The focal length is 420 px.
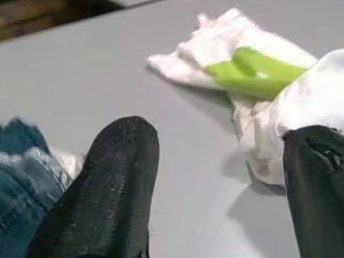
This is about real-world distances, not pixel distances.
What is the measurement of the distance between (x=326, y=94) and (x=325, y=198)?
24.4 cm

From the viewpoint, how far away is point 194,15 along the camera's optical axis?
67.5 cm

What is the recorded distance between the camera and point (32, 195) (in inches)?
11.21

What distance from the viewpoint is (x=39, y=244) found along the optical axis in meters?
0.064

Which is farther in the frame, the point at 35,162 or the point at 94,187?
the point at 35,162

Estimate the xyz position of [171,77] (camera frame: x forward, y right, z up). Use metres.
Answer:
(0.480, -0.002, 0.058)

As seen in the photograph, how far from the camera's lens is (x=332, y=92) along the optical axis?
300mm

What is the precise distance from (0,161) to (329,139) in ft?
0.829

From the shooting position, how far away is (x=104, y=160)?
0.256 feet

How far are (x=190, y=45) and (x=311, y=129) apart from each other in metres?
0.447

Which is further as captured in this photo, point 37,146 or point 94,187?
point 37,146

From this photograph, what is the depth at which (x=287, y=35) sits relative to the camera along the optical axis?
553 millimetres

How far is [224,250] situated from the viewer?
10.96 inches

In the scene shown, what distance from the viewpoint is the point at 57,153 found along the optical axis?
35.6 centimetres

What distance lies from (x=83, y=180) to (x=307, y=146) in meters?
0.045

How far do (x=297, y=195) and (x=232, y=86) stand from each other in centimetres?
33.3

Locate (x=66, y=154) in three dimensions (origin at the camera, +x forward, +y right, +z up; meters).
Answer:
(0.355, -0.087, -0.021)

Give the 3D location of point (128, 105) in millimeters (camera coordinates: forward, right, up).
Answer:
(448, -46, 24)

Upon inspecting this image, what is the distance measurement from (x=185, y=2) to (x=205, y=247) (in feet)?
1.799

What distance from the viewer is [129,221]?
2.61 inches

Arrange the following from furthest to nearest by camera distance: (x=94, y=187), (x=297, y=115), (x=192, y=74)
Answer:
(x=192, y=74) > (x=297, y=115) > (x=94, y=187)

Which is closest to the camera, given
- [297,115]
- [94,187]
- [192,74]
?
[94,187]

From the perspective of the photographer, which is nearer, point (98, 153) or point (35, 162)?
point (98, 153)
